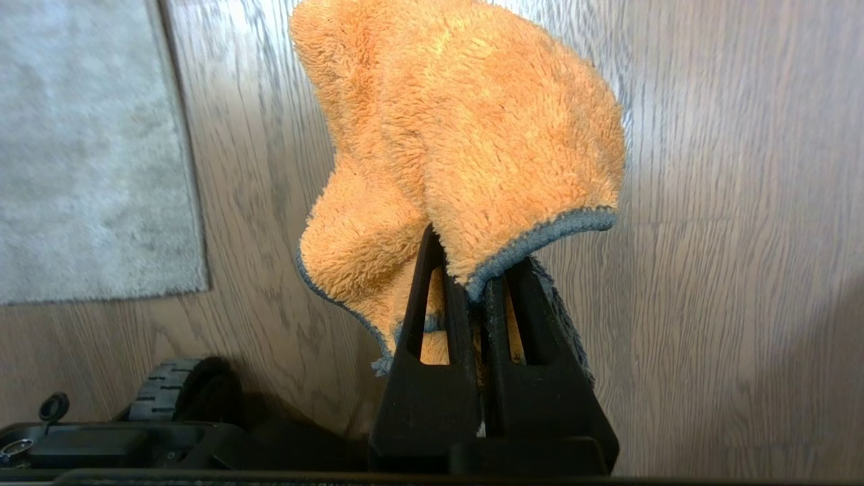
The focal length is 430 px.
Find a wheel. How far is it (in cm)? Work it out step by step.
Pixel: (190, 392)
Opposite edges: (139, 389), (241, 389)
Apparent size = 241 - 139 = 102 px
Real size ≈ 12.6 cm
Distance from the camera = focal length · real size / apparent size = 430 · 12.6 / 102 = 53.1 cm
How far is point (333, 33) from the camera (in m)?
0.14
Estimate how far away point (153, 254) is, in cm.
53.9
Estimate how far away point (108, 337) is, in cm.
58.8
